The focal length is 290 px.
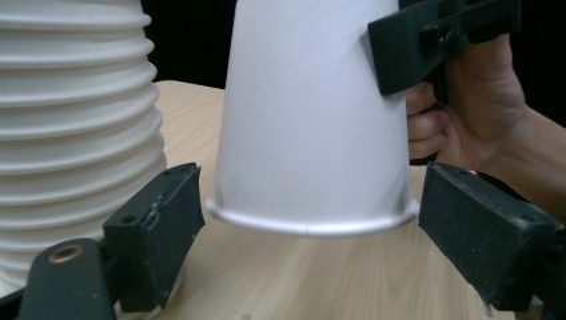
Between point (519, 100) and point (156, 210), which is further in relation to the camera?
point (519, 100)

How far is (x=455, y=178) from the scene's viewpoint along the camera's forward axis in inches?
3.38

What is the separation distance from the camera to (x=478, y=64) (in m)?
0.161

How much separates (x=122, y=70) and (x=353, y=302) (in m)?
0.187

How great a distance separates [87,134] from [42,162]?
0.018 metres

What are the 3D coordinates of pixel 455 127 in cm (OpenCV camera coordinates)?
(11.6, -2.1, 19.1)

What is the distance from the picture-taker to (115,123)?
115 mm

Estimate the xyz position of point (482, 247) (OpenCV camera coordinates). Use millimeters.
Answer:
(52, 23, 74)

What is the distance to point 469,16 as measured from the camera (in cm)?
10.7

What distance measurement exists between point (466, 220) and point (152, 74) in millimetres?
140

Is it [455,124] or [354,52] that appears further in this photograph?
[455,124]

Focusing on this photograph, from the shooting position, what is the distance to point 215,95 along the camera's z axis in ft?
1.948

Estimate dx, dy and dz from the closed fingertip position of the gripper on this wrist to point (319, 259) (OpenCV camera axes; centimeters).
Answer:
(1.8, 7.0, 10.8)

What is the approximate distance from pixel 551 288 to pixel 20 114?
6.17 inches

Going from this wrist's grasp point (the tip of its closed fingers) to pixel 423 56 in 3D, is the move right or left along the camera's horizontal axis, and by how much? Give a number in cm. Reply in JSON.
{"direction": "right", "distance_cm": 4.0}

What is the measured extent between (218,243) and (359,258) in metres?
0.111

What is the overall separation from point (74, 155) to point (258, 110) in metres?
0.073

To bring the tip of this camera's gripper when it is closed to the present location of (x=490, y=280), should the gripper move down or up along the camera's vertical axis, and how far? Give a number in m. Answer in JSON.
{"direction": "down", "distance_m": 0.023}

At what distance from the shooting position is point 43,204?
11.3cm

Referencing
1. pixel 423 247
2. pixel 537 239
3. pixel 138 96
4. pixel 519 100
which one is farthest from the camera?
pixel 423 247

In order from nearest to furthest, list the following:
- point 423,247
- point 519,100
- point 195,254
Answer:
1. point 519,100
2. point 195,254
3. point 423,247

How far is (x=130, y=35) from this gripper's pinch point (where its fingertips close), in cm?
9.3

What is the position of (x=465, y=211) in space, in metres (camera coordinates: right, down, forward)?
(0.051, 0.014, 0.079)

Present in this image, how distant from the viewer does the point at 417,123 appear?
0.572 feet

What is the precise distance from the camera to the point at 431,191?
9.4 centimetres

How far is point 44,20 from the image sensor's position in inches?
3.54
